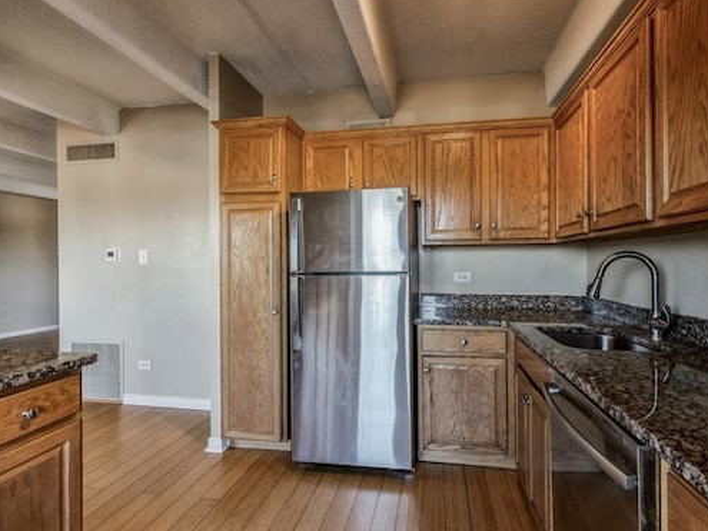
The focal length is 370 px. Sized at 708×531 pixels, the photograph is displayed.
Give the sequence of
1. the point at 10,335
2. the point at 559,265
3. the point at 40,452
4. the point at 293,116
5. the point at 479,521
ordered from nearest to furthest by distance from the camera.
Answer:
the point at 40,452 → the point at 479,521 → the point at 559,265 → the point at 293,116 → the point at 10,335

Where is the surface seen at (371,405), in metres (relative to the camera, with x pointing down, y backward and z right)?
(0.83, -2.19, 0.11)

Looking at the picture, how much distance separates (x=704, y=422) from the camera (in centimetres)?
72

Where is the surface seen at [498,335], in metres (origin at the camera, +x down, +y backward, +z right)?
(0.41, -2.10, 0.86)

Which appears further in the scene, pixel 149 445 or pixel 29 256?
pixel 29 256

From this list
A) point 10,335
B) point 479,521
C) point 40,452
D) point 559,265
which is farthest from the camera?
point 10,335

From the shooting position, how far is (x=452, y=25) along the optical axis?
2209mm

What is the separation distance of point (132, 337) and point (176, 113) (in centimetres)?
205

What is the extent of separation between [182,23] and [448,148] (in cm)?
185

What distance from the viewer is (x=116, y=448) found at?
2695 millimetres

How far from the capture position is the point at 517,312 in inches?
97.5

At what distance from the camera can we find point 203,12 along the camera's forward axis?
7.28ft

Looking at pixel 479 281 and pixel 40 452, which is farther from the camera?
pixel 479 281

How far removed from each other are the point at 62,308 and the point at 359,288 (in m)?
3.15

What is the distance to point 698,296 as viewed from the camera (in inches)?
54.6

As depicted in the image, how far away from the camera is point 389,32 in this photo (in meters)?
2.32

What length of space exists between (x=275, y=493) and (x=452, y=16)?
9.59ft

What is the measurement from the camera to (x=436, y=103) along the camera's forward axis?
287 cm

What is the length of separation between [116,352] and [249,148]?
2.39m

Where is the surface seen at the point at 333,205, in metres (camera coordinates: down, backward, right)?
(-0.37, -2.24, -0.11)

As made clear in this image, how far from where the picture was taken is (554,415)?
1.27 meters

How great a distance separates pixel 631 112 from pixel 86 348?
14.6 feet

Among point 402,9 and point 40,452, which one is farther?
point 402,9
